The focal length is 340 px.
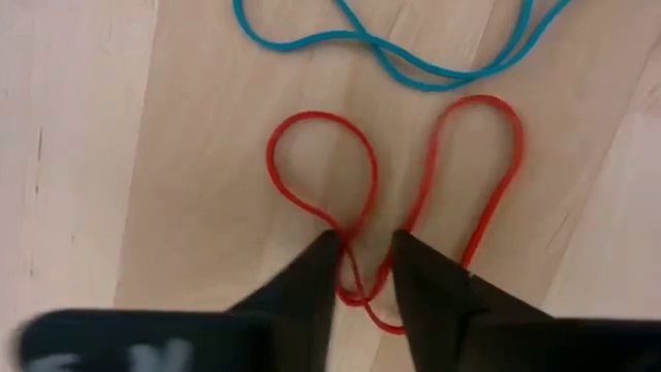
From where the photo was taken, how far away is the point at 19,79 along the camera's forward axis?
99mm

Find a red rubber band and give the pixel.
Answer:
(421, 196)

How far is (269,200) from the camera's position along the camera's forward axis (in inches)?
4.02

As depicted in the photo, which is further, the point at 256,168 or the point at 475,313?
the point at 256,168

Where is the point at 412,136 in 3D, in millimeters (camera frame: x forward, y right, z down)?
(96, 23, -15)

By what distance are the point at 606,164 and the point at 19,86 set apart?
0.17 m

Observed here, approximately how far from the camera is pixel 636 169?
0.09m

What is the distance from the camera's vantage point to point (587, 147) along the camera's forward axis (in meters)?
0.09

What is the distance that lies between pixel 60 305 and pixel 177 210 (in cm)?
5.6

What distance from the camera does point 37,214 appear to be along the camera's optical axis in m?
0.11

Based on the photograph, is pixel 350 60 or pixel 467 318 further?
pixel 350 60

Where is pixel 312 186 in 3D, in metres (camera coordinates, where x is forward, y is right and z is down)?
(0.100, -0.006, -0.001)

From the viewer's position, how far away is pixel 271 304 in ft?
0.20

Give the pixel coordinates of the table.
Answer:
(93,155)

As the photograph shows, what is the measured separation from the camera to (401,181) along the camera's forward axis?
0.10 meters

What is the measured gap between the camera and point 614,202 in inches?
3.79

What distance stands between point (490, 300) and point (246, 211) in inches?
2.78

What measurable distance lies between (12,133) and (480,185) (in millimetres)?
143

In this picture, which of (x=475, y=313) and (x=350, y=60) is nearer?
(x=475, y=313)
